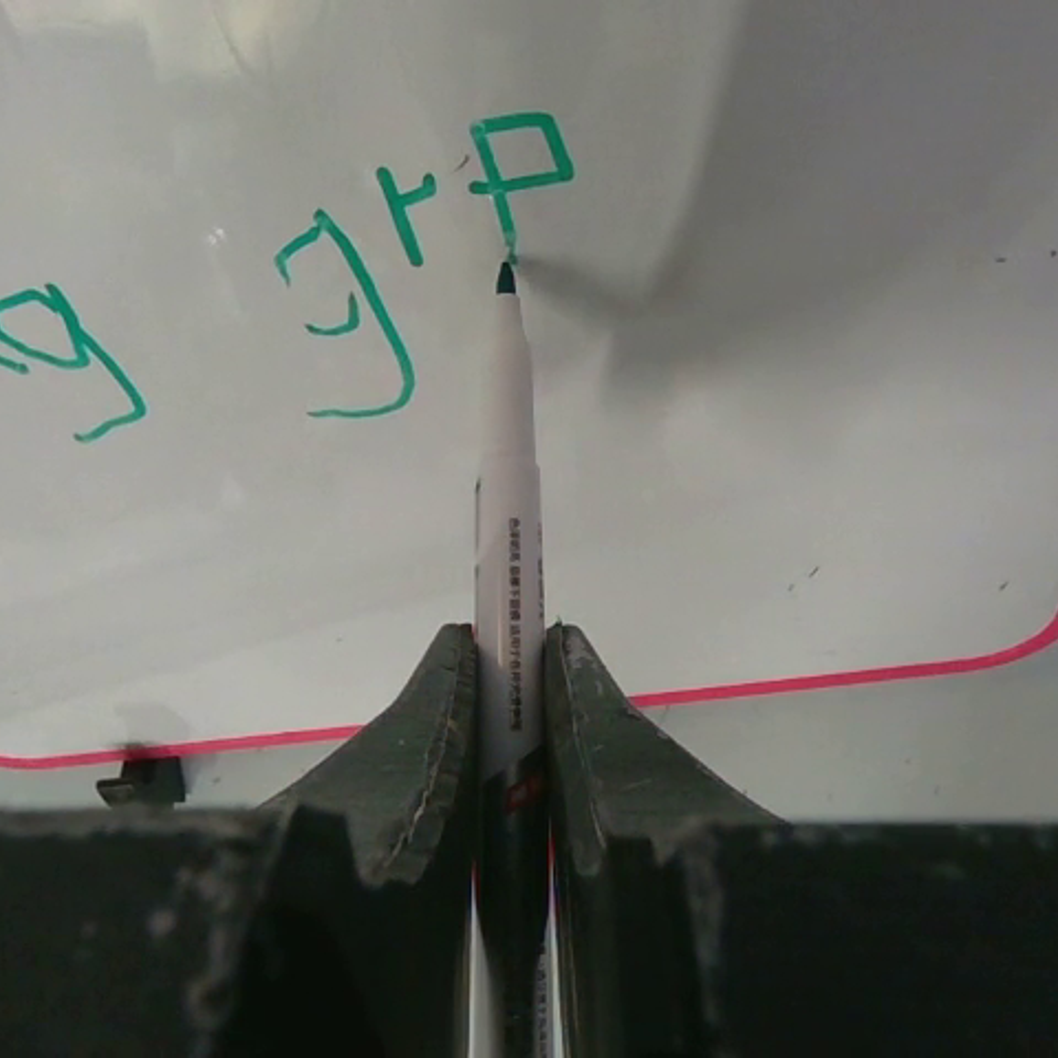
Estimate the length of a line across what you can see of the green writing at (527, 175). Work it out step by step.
Actual size ≈ 1.3 cm
Edges: (492, 195), (567, 153)
Size in the image = √((567 − 492)² + (195 − 153)²) = 86 px
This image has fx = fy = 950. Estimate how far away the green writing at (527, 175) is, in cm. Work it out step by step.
Distance = focal length × actual size ÷ size in the image = 950 × 1.3 ÷ 86 = 14.4 cm
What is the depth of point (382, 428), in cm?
18.8
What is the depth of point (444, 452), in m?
0.19
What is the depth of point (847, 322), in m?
0.17
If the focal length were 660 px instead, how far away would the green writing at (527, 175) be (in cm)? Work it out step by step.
Distance = focal length × actual size ÷ size in the image = 660 × 1.3 ÷ 86 = 10.0 cm
